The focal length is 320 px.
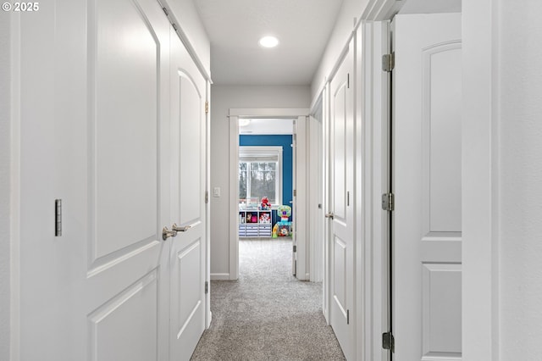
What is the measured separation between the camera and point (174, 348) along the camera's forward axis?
172 cm

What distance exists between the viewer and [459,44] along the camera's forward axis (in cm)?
151

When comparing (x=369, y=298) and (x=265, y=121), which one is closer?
(x=369, y=298)

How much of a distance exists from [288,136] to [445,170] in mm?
6048

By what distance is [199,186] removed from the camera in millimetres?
2303

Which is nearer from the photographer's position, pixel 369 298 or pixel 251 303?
pixel 369 298

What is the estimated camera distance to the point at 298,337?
7.77ft

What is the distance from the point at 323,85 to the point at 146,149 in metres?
1.96

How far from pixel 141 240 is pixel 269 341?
1.46 m

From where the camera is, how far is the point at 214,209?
3.87m

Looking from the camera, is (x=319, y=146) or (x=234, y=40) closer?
(x=234, y=40)

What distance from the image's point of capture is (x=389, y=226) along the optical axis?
164cm

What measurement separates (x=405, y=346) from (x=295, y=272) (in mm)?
2482

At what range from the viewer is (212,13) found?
2312 millimetres

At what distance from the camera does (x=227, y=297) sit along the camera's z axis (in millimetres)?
3230

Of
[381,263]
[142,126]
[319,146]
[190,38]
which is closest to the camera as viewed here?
[142,126]

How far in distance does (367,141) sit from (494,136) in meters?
0.99

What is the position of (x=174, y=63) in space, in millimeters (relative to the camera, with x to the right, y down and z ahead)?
(-526, -631, 1729)

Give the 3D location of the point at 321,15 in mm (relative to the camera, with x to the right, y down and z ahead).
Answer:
(370, -1211, 2346)

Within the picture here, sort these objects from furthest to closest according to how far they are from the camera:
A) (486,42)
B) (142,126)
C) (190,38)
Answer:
(190,38), (142,126), (486,42)

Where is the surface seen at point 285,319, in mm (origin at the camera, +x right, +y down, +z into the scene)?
(124, 1167, 2674)

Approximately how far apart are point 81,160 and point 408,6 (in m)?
1.61

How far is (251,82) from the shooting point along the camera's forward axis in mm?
3824
